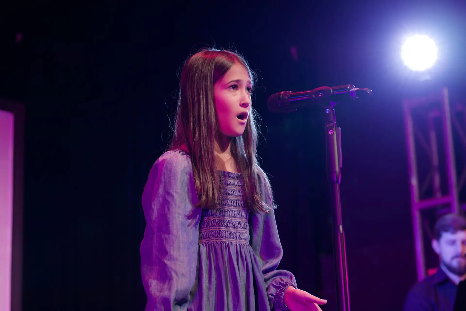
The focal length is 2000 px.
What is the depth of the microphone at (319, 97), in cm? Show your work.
Opposite edges: (266, 104), (372, 91)
Physical size across the line of sight ≈ 23.3 cm
Size in the image = sqrt((372 - 266)^2 + (104 - 91)^2) = 107 px
Depth = focal length * physical size / size in the image = 2000 * 23.3 / 107 = 435.5 cm
